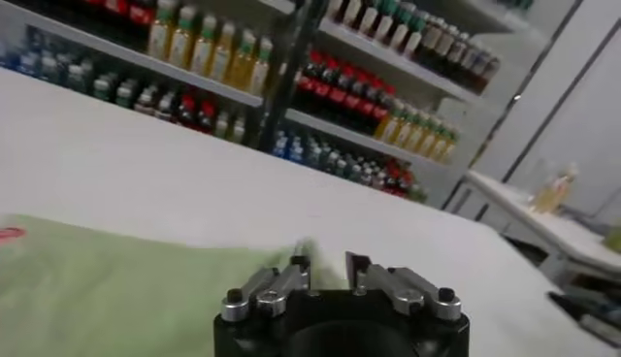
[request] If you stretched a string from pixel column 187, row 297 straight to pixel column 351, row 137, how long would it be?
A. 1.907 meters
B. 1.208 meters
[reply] B
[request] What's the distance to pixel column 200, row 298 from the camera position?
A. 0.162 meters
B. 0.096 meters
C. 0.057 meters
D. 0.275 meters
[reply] D
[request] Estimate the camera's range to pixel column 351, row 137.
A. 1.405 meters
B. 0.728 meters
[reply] A
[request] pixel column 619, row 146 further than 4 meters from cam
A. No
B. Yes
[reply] A
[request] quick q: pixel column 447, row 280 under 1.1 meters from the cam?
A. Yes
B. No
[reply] A
